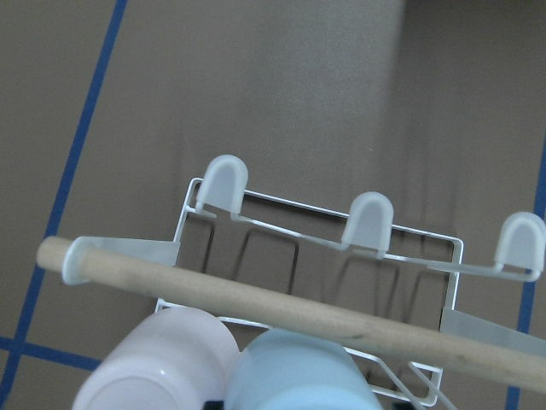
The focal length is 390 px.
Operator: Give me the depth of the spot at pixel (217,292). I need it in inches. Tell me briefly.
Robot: In camera coordinates, the spot at pixel (217,292) has a depth of 6.1 inches.
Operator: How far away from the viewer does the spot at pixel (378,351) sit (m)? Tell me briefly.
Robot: The z-distance from the camera to the spot at pixel (378,351) is 0.154 metres.
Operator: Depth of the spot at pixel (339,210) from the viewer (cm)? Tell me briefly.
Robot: The spot at pixel (339,210) sits 33.3 centimetres from the camera.
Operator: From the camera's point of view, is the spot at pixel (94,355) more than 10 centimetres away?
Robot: Yes.
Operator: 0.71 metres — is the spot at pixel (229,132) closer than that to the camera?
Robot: Yes.
